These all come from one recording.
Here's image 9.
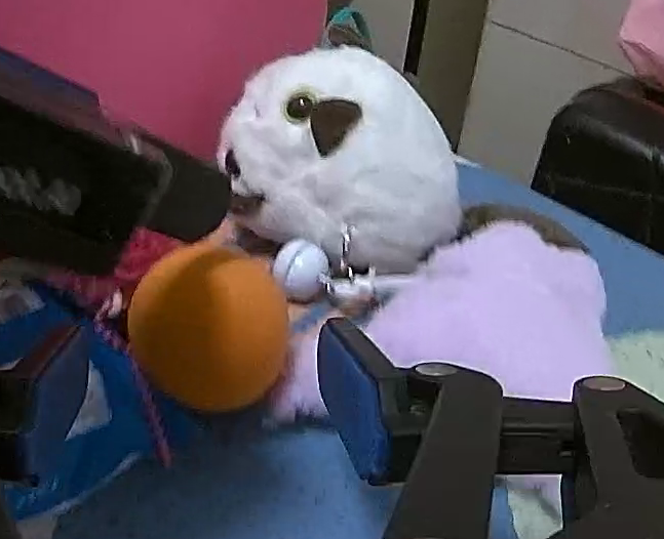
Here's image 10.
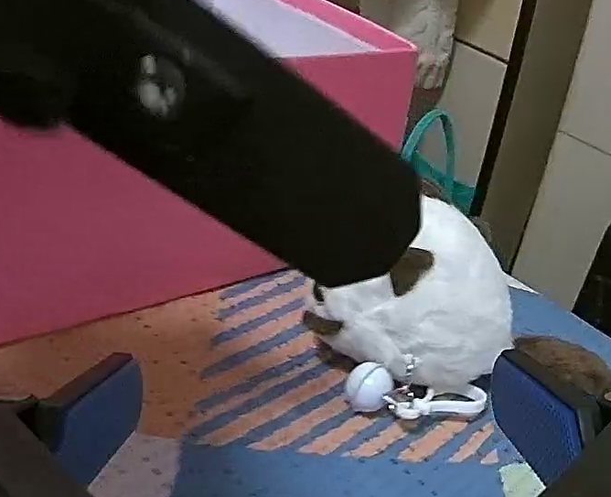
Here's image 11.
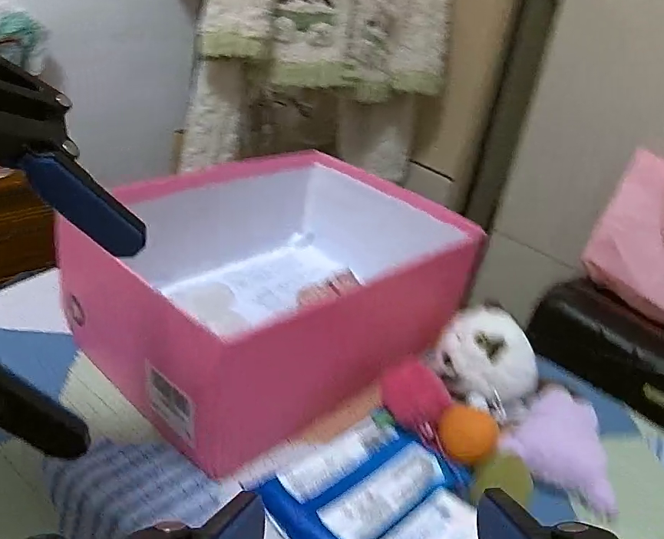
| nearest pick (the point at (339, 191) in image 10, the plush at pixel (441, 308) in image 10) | point at (339, 191) in image 10 |
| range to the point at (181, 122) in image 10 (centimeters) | 7 |
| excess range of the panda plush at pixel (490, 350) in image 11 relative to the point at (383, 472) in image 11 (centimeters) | 8 |
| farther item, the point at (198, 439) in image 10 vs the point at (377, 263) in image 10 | point at (198, 439) in image 10 |
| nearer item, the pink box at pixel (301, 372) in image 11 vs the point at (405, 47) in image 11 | pink box at pixel (301, 372) in image 11 |
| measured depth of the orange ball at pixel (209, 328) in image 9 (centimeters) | 18 |
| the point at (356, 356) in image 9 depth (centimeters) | 13 |
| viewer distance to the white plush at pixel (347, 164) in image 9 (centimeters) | 24 |
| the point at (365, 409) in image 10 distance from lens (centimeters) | 25 |
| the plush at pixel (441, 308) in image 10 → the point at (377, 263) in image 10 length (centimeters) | 16 |
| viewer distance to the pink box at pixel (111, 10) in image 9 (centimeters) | 23 |
